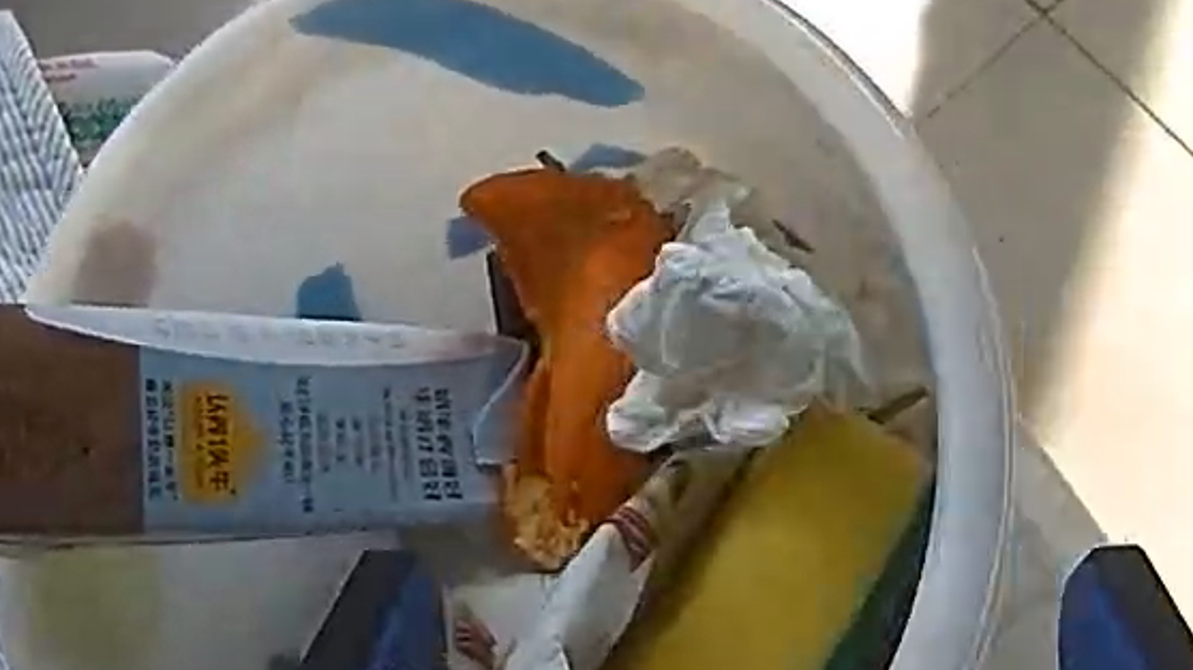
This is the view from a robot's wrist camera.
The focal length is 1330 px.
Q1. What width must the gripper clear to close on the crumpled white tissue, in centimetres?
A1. 4.2 cm

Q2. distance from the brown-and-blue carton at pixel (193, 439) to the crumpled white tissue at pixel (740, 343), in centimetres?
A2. 9.4 cm

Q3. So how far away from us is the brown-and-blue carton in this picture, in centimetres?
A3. 20.5 cm

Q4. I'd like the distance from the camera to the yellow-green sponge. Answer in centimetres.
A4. 21.4 cm

